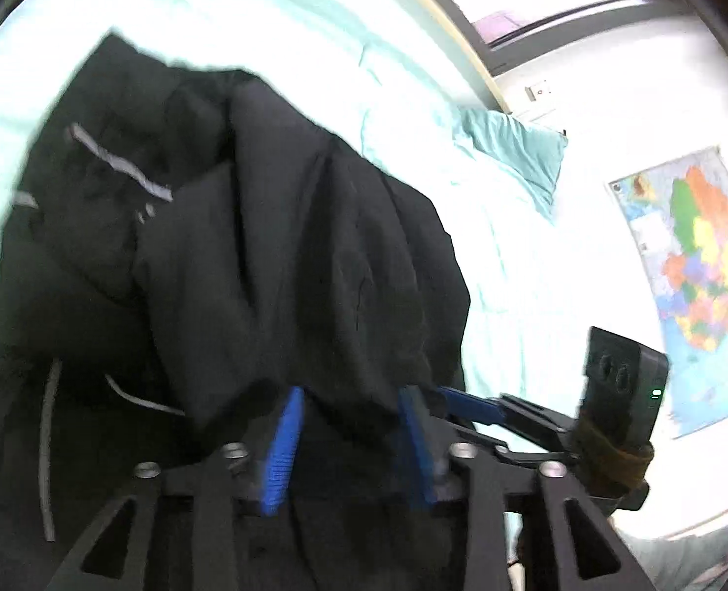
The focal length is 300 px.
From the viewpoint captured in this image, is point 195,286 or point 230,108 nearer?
point 195,286

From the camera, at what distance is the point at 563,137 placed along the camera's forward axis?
72.2 cm

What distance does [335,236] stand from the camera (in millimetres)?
157

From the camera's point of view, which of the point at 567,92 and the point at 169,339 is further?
the point at 567,92

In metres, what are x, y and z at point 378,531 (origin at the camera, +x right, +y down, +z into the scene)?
(0.014, 0.201, 0.204)

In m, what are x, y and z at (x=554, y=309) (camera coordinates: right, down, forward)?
(0.486, 0.029, 0.669)

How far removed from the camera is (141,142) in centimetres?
15.4

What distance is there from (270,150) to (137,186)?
0.098 m

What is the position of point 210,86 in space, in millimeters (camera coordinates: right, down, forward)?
(-113, -160, 168)

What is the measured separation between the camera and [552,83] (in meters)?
0.718

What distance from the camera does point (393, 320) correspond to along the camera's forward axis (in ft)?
0.605

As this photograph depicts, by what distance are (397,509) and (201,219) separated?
0.278 metres

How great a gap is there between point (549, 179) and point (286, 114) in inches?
38.39

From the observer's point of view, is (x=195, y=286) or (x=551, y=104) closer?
(x=195, y=286)

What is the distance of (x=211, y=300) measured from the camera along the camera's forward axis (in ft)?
0.386

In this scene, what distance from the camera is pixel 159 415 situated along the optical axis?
128 mm

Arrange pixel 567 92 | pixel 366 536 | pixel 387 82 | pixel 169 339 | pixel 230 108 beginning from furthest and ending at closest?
1. pixel 567 92
2. pixel 387 82
3. pixel 366 536
4. pixel 230 108
5. pixel 169 339

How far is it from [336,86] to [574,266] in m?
0.918

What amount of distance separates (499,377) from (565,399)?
0.293 m

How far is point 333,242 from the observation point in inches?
6.12

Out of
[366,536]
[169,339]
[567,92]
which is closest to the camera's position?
[169,339]

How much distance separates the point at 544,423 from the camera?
0.178 meters

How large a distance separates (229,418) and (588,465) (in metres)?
0.194
